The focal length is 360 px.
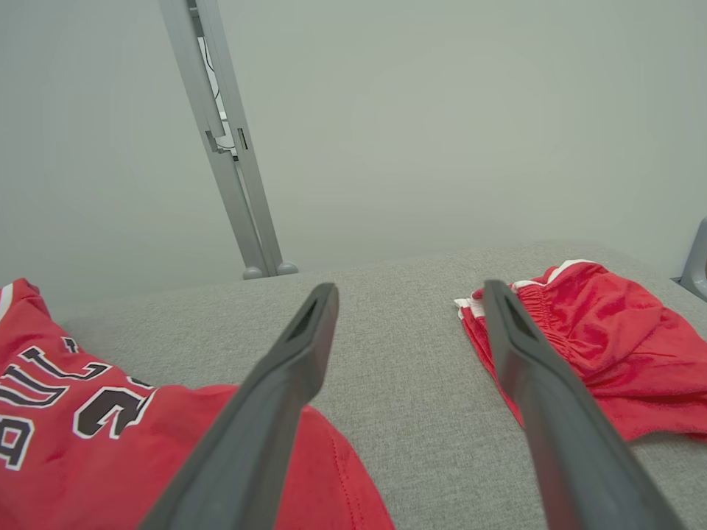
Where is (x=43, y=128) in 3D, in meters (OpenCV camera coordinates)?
(-0.508, -0.225, 0.635)

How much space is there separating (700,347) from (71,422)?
423mm

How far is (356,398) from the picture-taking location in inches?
10.29

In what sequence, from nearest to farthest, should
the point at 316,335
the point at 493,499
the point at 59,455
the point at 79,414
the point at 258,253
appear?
the point at 316,335 < the point at 493,499 < the point at 59,455 < the point at 79,414 < the point at 258,253

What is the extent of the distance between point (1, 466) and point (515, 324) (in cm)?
29.3

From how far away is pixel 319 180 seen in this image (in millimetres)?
680

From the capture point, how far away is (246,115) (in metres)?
0.63

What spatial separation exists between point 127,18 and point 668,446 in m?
0.80

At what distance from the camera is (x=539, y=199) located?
69.6cm

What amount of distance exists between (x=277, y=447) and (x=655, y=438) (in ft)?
0.82

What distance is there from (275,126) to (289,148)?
0.139 ft

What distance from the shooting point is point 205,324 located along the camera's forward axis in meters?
0.37

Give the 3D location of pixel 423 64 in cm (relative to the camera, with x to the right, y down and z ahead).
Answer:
(11.5, -33.0, 58.6)

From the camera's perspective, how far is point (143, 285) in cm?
77.9

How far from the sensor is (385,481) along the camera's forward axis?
208 mm

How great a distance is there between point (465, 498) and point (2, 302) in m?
0.41

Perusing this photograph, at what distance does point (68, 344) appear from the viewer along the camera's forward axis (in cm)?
32.0

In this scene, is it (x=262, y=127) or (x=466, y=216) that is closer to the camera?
(x=262, y=127)

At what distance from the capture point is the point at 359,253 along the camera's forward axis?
2.464 ft

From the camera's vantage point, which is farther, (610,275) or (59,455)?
(610,275)

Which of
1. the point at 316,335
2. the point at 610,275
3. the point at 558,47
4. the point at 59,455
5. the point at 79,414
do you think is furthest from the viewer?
the point at 558,47

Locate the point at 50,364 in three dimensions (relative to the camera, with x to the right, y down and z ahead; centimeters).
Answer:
(-22.7, 7.5, 29.1)
